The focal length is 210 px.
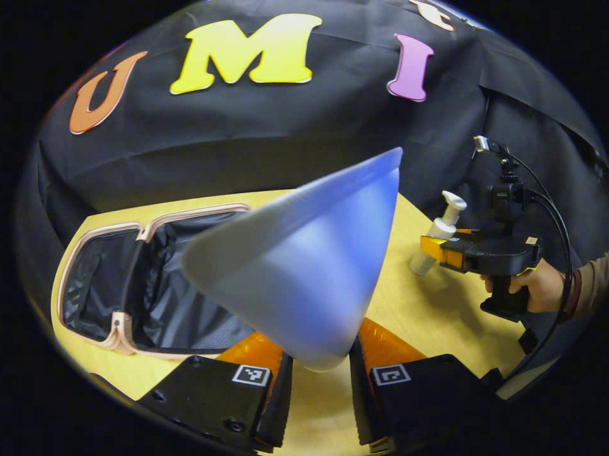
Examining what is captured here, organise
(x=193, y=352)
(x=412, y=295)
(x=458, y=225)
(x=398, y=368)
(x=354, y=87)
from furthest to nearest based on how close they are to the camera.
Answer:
(x=458, y=225)
(x=354, y=87)
(x=412, y=295)
(x=193, y=352)
(x=398, y=368)

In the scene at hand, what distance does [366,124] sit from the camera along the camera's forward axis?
486mm

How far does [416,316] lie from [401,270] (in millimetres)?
118

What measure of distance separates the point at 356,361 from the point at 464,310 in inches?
14.26

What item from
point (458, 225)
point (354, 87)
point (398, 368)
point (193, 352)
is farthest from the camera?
point (458, 225)

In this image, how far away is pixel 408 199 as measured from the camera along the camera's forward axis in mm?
716

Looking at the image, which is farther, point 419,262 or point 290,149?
point 290,149

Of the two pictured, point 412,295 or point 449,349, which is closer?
point 449,349

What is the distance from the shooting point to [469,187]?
2.075 feet

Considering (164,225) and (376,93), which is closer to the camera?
(164,225)

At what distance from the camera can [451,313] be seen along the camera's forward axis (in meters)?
0.268

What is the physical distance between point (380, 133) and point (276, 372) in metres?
0.643

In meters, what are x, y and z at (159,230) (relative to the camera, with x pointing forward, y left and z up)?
(0.338, 0.302, -0.005)

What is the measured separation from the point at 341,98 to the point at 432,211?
2.281ft

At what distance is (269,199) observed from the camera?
545 mm

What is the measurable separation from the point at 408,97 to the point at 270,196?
1.800 ft

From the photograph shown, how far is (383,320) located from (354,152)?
1.662ft

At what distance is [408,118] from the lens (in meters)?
0.488

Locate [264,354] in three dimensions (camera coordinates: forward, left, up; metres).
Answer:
(0.084, 0.023, -0.074)

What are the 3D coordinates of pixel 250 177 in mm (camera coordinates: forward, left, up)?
(521, 151, 157)

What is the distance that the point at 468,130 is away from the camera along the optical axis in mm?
540

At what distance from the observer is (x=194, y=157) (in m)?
0.437

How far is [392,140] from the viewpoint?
1.760ft
